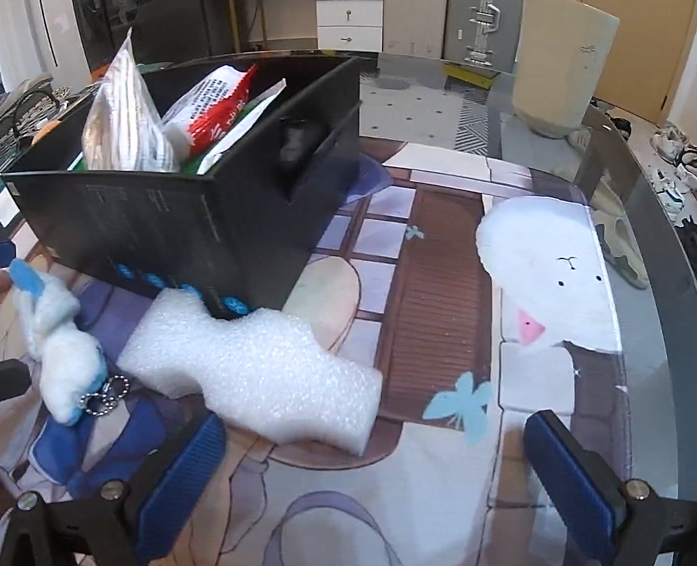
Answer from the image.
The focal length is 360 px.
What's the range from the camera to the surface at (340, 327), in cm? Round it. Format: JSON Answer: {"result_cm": 14}
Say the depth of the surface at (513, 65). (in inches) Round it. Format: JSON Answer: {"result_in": 54}
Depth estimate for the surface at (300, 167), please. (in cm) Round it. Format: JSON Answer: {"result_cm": 13}
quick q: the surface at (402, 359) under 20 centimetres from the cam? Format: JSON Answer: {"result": true}
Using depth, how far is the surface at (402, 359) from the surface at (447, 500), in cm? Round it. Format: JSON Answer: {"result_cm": 5}
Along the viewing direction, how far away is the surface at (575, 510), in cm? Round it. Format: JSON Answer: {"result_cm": 6}
